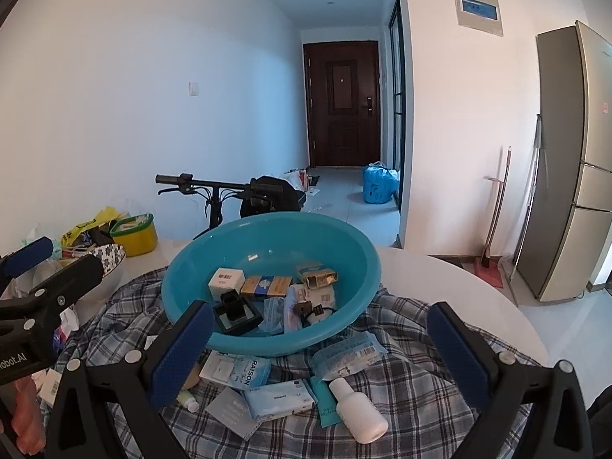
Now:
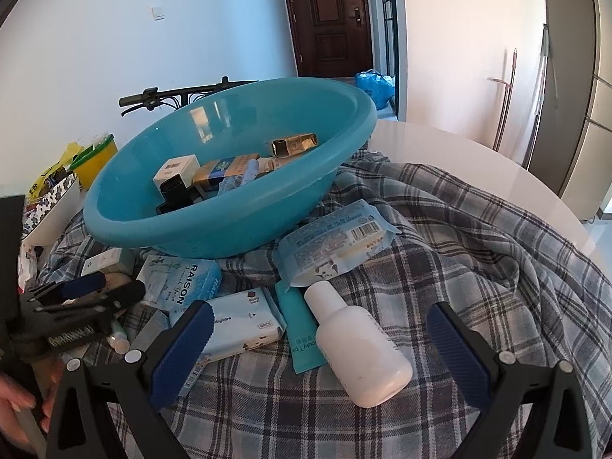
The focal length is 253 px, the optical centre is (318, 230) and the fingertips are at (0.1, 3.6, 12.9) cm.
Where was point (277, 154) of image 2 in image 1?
[309, 285]
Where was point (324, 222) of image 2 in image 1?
[343, 344]
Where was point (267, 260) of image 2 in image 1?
[304, 362]
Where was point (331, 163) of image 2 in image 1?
[351, 318]
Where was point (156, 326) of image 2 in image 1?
[229, 398]
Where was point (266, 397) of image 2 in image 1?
[303, 440]
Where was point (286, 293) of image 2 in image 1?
[318, 383]
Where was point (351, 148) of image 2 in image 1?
[363, 306]
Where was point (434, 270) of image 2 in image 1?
[406, 373]
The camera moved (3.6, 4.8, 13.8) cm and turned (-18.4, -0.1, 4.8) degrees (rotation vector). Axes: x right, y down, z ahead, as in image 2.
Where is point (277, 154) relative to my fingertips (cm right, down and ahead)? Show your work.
In image 1: (309, 285)
Lens distortion: too large to triangulate
Depth ≈ 28.6 cm
Right of the camera ≈ -4.8 cm
Down from the camera ≈ -8.8 cm
Offset = (right, down, depth) - fingertips = (-4.8, -8.8, 28.6) - (0.1, 3.6, 12.9) = (-4.9, -12.4, 15.7) cm
Between the fingers? no
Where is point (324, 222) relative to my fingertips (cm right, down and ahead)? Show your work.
In image 1: (343, 344)
Lens distortion: too large to triangulate
Depth ≈ 19.1 cm
Right of the camera = (x - centre x) · depth / focal length = (324 - 318) · 19.1 / 253 = 0.5 cm
Down from the camera = (y - centre y) · depth / focal length = (222 - 230) · 19.1 / 253 = -0.6 cm
Offset = (right, down, depth) - fingertips = (0.5, -0.6, 19.1) - (0.1, 3.6, 12.9) = (0.4, -4.2, 6.2) cm
Between the fingers? no
